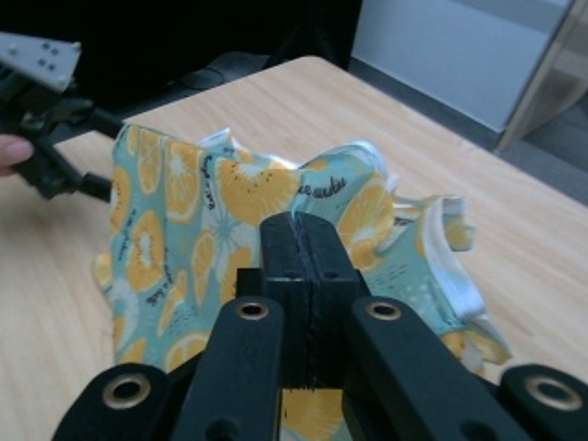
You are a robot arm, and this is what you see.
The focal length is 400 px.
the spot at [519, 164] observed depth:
58.0 in
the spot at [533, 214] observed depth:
17.5 in
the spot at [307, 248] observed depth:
3.7 in
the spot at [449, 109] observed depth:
62.3 in
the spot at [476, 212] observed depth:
17.3 in
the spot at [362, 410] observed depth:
2.8 in
